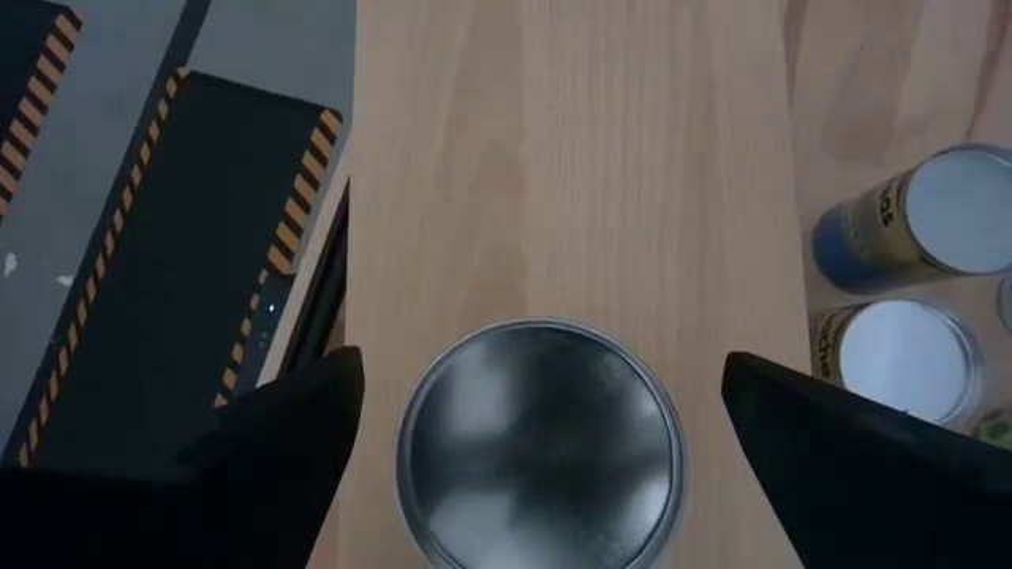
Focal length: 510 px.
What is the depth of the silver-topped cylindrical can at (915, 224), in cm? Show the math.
Actual size ≈ 6.0 cm
Edges: (907, 171), (925, 280)
Size in the image = √((925 - 907)² + (280 - 171)²) = 110 px
Depth = focal length × actual size / size in the image = 510 × 6.0 / 110 = 27.8 cm
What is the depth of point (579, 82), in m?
0.228
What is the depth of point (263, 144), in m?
1.335
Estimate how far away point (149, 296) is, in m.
1.310
